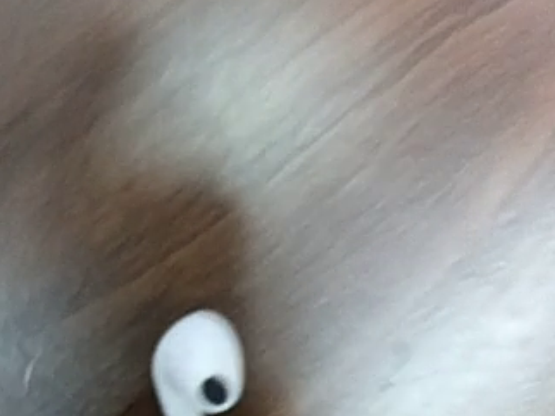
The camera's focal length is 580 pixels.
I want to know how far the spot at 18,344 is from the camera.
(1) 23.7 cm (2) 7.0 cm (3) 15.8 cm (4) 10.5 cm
4
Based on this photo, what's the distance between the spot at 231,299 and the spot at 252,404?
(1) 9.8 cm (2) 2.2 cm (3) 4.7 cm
2
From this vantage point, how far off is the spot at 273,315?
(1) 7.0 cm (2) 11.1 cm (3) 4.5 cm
2
